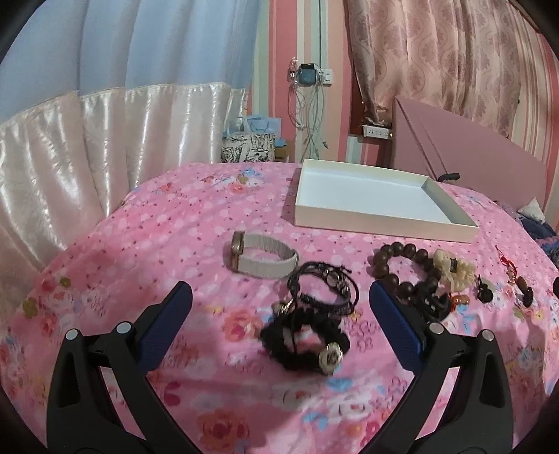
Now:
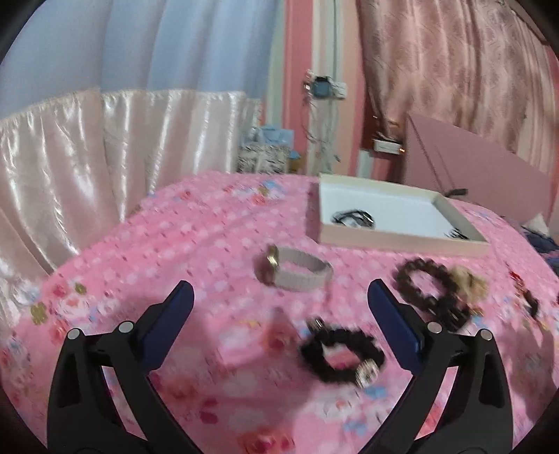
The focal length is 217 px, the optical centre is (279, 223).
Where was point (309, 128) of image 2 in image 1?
[295, 115]
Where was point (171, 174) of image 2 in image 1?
[155, 168]
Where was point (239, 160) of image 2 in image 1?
[224, 150]
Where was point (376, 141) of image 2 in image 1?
[364, 127]
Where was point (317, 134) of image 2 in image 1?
[304, 121]
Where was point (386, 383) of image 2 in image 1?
[352, 375]
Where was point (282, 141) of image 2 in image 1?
[269, 129]
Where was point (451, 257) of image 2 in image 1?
[436, 241]
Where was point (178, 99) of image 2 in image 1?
[157, 94]
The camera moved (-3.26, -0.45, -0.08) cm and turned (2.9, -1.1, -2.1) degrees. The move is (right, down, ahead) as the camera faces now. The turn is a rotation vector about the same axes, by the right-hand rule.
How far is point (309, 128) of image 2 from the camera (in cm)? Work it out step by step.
In image 1: (295, 115)
Lens distortion: too large to triangulate
Depth: about 108.6 cm
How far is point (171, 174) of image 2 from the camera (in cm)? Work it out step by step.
In image 1: (155, 168)
Lens distortion: too large to triangulate
Depth: about 50.6 cm
